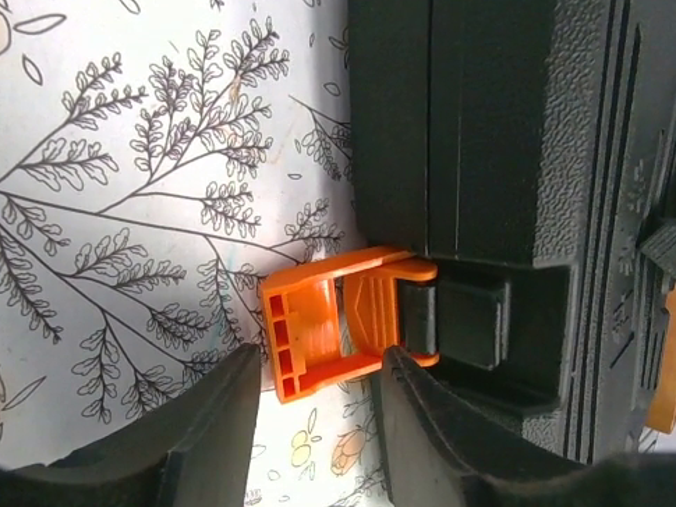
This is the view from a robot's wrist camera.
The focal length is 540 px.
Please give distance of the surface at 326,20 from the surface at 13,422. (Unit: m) Approximately 0.122 meters.
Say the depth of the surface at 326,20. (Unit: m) Depth: 0.147 meters.
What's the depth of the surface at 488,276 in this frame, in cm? I'd say 14.4 centimeters.
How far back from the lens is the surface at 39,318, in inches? Its depth is about 4.1 inches.
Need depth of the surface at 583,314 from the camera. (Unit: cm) About 14.8 centimeters.
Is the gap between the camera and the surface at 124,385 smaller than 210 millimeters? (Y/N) Y
